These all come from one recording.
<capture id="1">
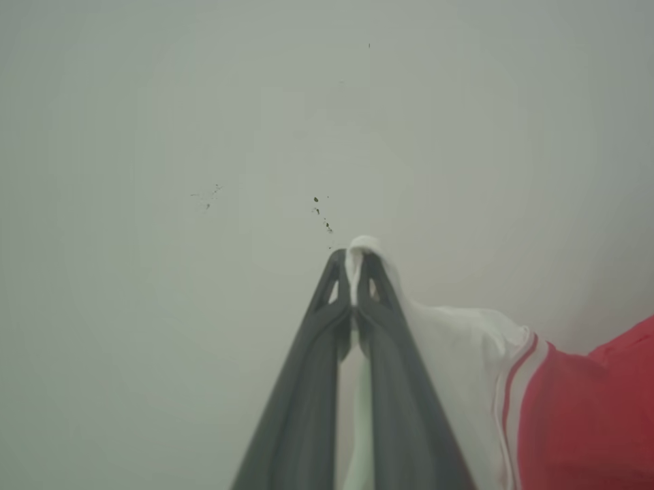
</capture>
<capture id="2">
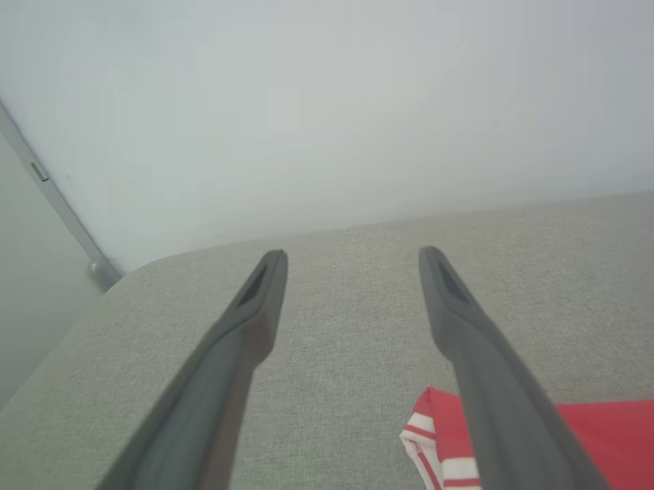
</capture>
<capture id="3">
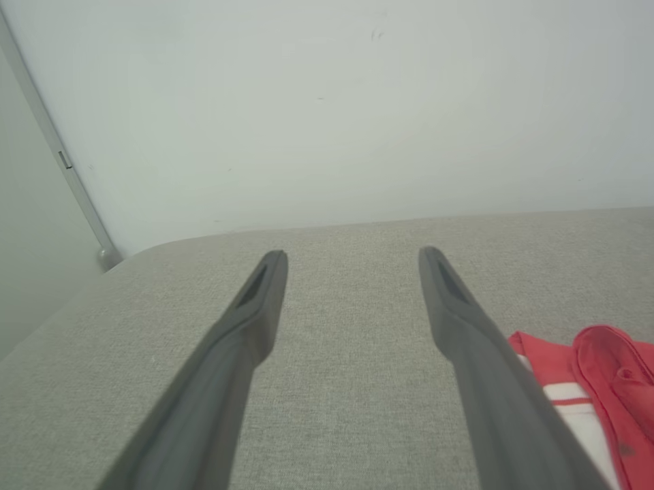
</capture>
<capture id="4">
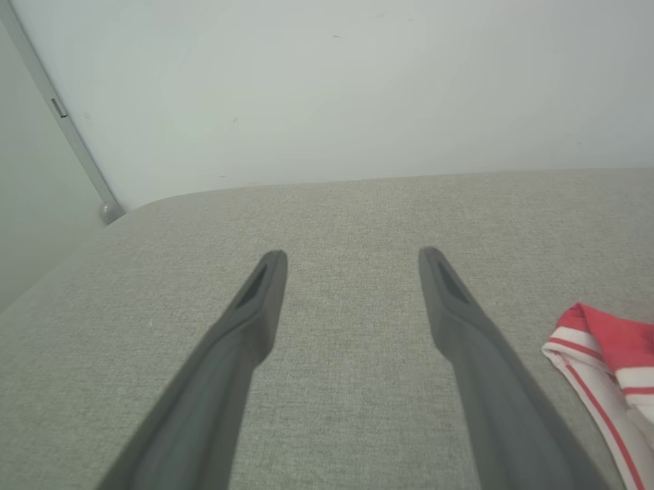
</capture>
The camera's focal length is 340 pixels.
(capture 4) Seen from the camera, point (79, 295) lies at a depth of 32.9 cm.
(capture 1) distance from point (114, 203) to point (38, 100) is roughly 14.5 cm
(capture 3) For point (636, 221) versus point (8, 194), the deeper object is point (8, 194).
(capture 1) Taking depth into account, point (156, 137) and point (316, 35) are 22.6 cm apart.
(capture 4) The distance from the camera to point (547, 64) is 48.5 cm.
